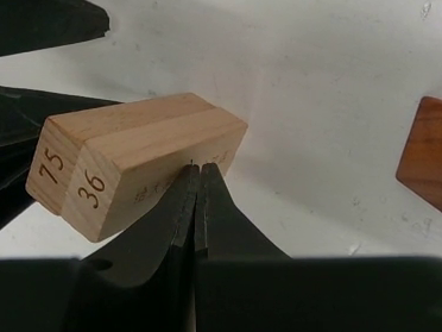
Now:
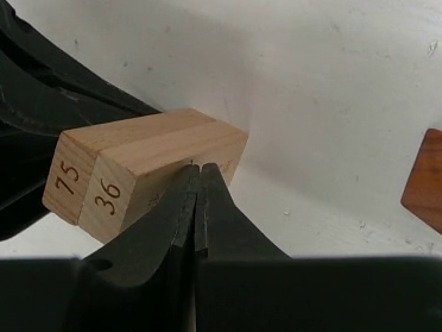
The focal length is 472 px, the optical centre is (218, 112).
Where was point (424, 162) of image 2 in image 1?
[419, 132]
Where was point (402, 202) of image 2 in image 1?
[396, 177]
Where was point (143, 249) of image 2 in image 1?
on the gripper
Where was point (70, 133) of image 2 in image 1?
moved
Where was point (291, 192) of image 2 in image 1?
[282, 169]
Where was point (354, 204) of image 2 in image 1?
[347, 179]
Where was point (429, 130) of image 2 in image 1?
[424, 98]
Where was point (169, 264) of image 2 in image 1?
on the gripper
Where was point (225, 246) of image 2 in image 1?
on the gripper
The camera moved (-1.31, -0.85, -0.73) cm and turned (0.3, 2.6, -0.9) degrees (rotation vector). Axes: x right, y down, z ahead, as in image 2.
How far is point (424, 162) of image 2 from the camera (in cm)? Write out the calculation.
In image 1: (419, 132)
Lens distortion: small
Without the rotation = (419, 132) rotated by (-0.3, -2.6, 0.9) degrees = (394, 137)
Disparity in x = 394 − 424 = -30 px
Pixels from centre = 394 − 218 = 176 px
Depth = (focal length × move right − pixels from centre × move ahead) / disparity = (472 × (-1.31) − 176 × (-0.73)) / (-30) = (-618.32 − (-128.48)) / (-30) = -489.84 / (-30) = 16.3 cm
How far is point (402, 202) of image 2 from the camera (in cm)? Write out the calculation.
In image 1: (396, 177)
Lens distortion: small
Without the rotation = (396, 177) rotated by (-0.3, -2.6, 0.9) degrees = (371, 181)
Disparity in x = 371 − 402 = -31 px
Pixels from centre = 371 − 218 = 153 px
Depth = (focal length × move right − pixels from centre × move ahead) / disparity = (472 × (-1.31) − 153 × (-0.73)) / (-31) = (-618.32 − (-111.69)) / (-31) = -506.63 / (-31) = 16.3 cm
